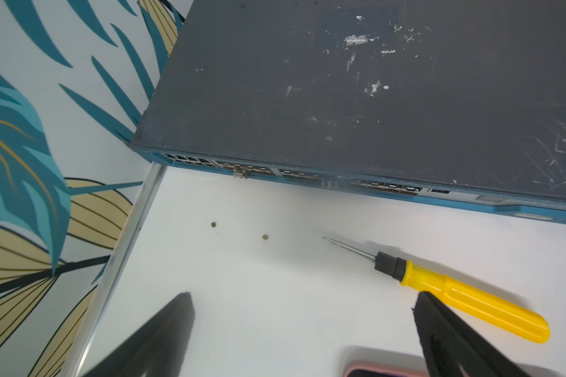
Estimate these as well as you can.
Query: Horizontal alignment with the yellow screwdriver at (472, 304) requires moving which way, left or right?
Result: right
Query: how about the yellow screwdriver, up or down from the tool axis in the gripper cam?
Result: down
Query: Forward gap along the gripper's pointing direction between gripper tips and the yellow screwdriver in cm? Round it.
Result: 4 centimeters
